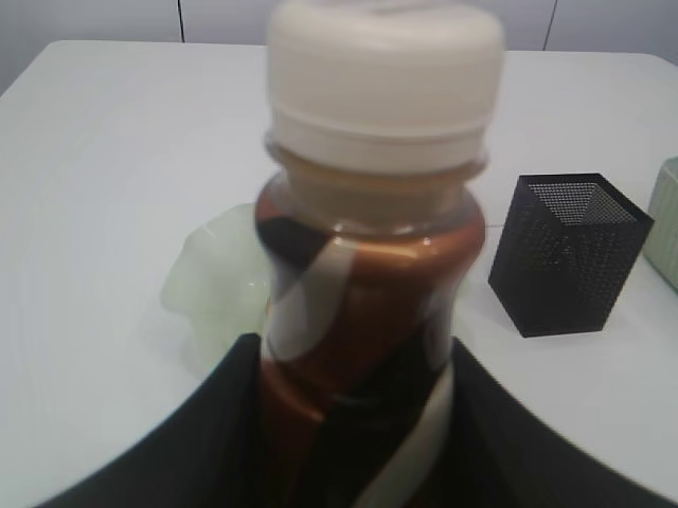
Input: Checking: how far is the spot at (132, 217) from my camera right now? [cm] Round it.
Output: 52 cm
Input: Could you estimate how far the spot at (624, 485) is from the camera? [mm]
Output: 65 mm
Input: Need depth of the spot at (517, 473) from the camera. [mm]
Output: 68 mm
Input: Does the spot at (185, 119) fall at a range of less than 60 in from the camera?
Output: Yep
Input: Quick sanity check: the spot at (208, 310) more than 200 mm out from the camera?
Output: Yep
